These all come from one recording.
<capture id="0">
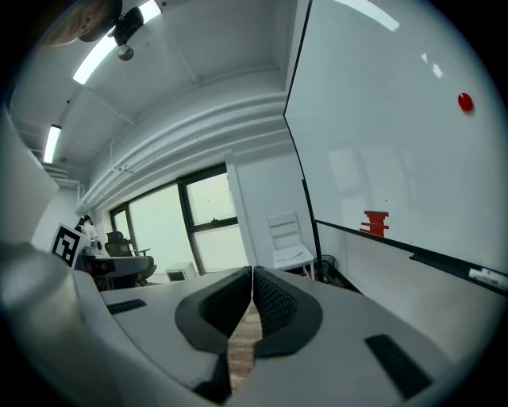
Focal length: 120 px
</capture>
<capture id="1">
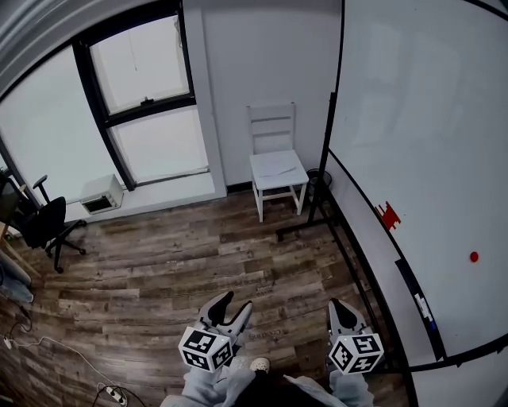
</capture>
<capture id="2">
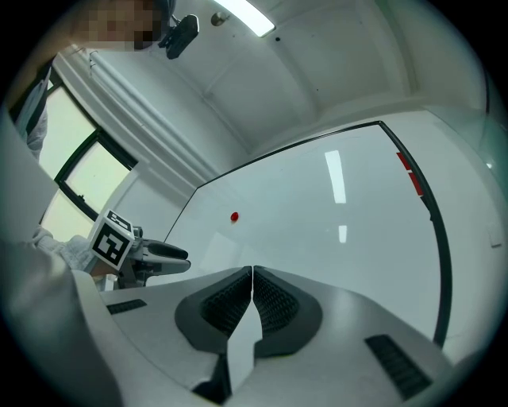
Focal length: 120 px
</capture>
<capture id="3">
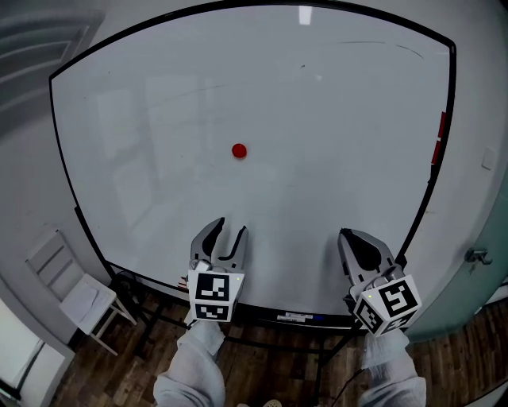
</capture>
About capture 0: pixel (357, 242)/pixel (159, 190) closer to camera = pixel (357, 242)
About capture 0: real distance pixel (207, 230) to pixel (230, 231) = 0.37m
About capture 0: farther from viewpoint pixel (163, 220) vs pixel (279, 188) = pixel (163, 220)
